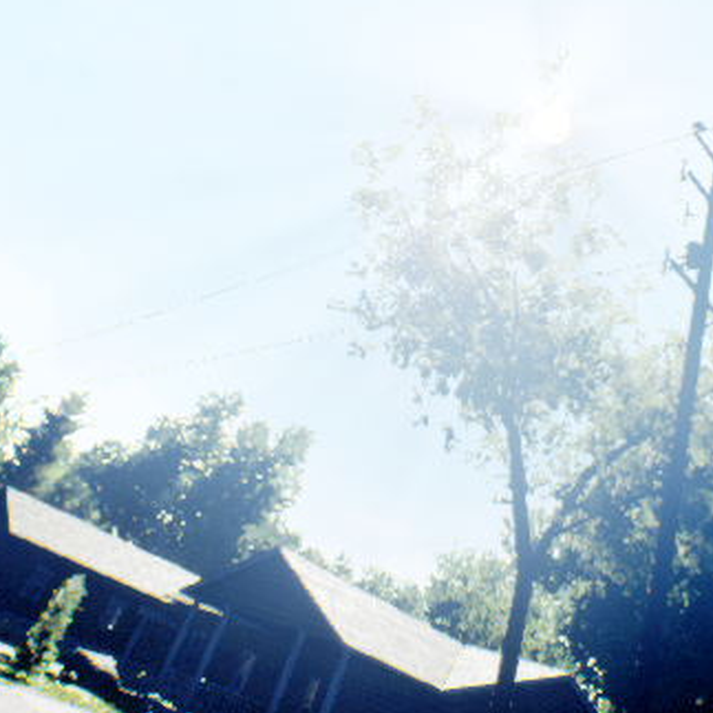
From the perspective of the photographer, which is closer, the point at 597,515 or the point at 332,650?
the point at 597,515

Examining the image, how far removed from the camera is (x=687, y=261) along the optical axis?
10.1 metres

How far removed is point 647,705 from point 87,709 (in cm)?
2647

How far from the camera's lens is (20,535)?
146ft

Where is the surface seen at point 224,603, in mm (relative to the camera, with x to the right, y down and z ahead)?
(-4593, 8849, 30117)

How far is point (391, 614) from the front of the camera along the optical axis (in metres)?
29.7

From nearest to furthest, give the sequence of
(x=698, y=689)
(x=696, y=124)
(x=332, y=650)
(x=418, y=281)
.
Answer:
1. (x=696, y=124)
2. (x=418, y=281)
3. (x=332, y=650)
4. (x=698, y=689)

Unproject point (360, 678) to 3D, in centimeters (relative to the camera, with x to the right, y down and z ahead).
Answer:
(59, 1167, 2985)

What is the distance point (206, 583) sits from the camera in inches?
1221

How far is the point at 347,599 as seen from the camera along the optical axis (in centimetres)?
2751

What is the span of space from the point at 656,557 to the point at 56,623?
28382mm

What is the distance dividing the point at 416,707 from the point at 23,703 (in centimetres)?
1230

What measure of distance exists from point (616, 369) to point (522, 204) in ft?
20.0

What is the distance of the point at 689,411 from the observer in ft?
29.4

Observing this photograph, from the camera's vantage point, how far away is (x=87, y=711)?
29257 millimetres

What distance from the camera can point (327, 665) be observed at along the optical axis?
3162 centimetres

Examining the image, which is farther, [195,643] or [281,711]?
[195,643]

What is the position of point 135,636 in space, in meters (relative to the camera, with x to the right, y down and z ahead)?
(-11.60, 14.75, 45.31)

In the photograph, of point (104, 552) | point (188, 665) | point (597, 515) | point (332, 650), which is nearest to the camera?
point (597, 515)

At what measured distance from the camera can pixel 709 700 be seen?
4134cm

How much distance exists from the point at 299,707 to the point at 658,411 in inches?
776

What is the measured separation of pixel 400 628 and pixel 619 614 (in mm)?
15447

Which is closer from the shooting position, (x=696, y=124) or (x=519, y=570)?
(x=696, y=124)
